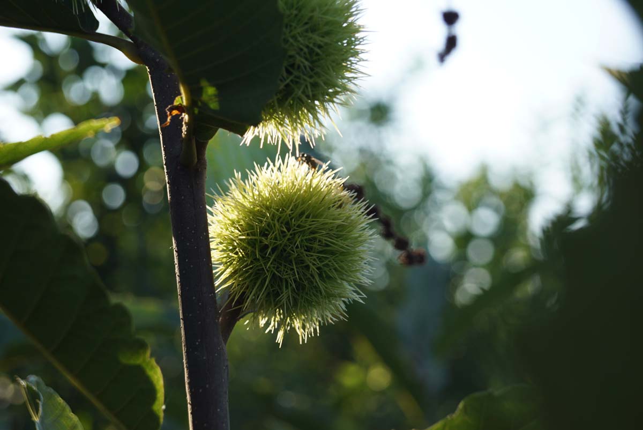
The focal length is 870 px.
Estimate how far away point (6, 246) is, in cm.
24.3
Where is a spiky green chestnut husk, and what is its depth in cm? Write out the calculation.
Pixel: (290, 246)
Edge pixels: (258, 166), (318, 332)
Span in pixels = √((318 − 258)² + (332 − 166)²) = 177 px
Physical span ≈ 6.2 cm
Distance from the camera = focal length × physical span ÷ span in pixels = 870 × 6.2 ÷ 177 = 30.5 cm
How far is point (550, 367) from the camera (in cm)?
15.9
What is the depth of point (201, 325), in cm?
26.2
